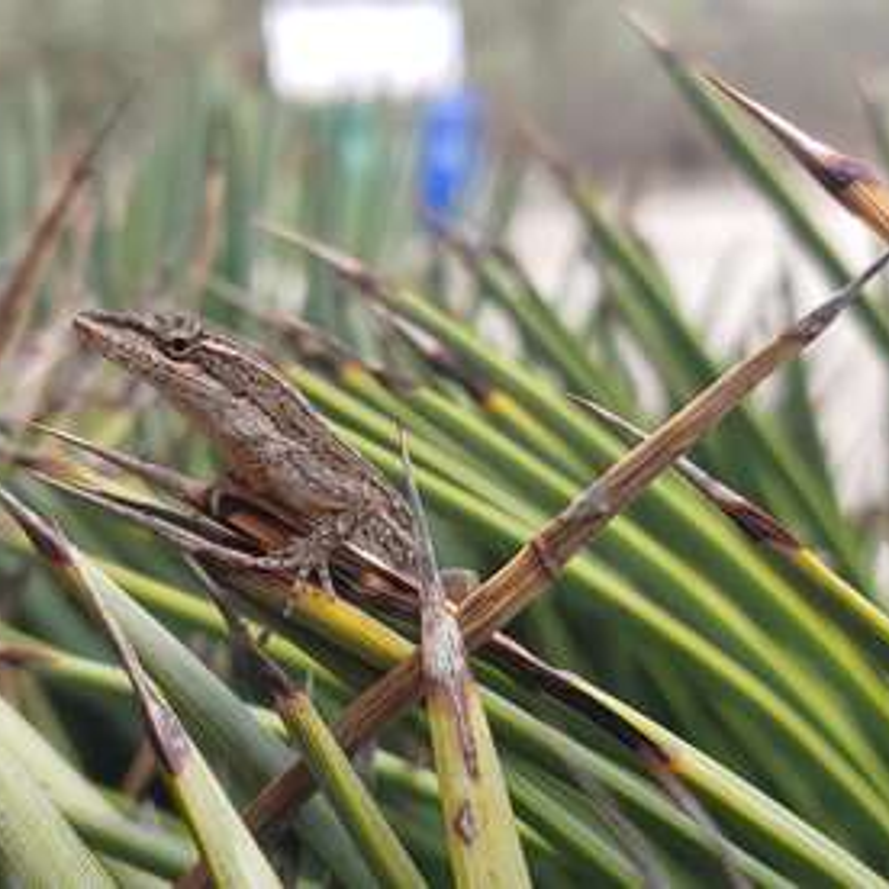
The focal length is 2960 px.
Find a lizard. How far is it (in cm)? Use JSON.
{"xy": [262, 439], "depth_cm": 46.6}
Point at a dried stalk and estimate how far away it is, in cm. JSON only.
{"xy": [562, 526], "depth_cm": 37.4}
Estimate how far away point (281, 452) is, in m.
0.461
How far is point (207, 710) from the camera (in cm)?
39.5
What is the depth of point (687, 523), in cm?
46.6
